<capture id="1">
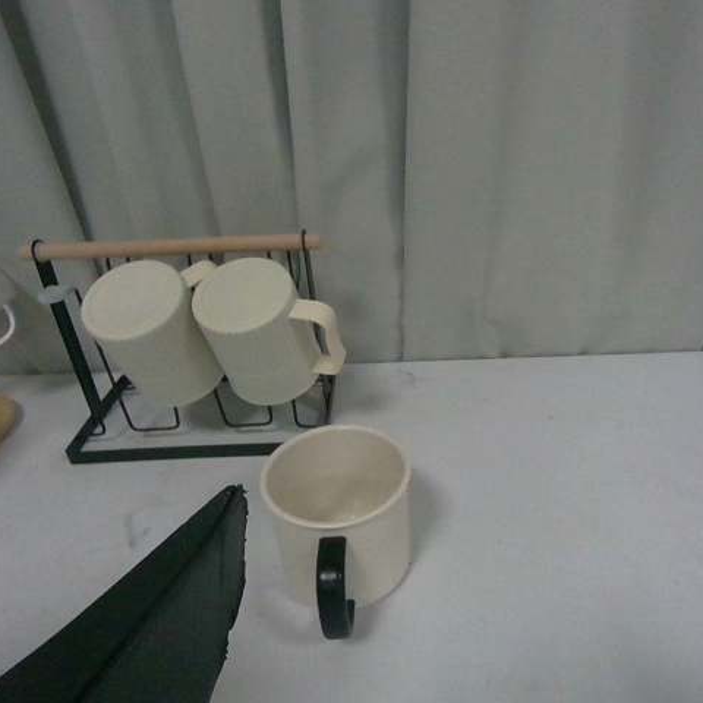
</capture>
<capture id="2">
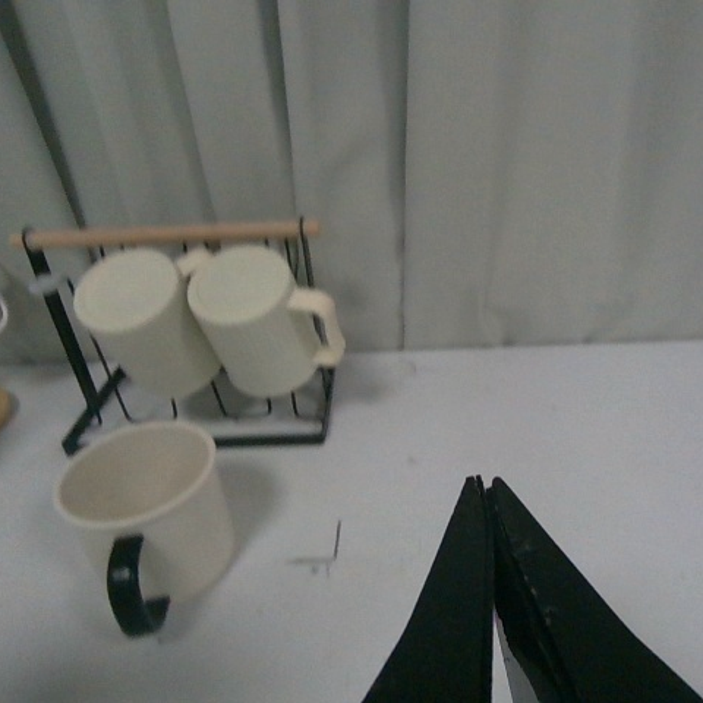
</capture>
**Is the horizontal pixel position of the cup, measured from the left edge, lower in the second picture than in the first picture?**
Yes.

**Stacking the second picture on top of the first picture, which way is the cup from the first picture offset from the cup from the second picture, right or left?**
Right.

